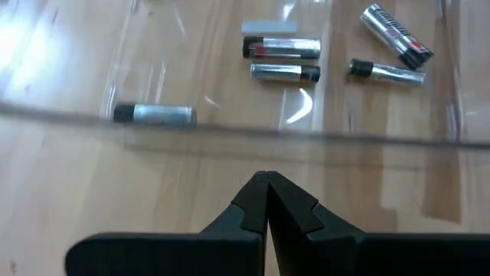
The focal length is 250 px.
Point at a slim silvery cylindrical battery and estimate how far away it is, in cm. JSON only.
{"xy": [364, 69], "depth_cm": 16.9}
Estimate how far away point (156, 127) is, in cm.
17.4
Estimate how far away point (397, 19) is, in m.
0.181
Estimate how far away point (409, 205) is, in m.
0.152
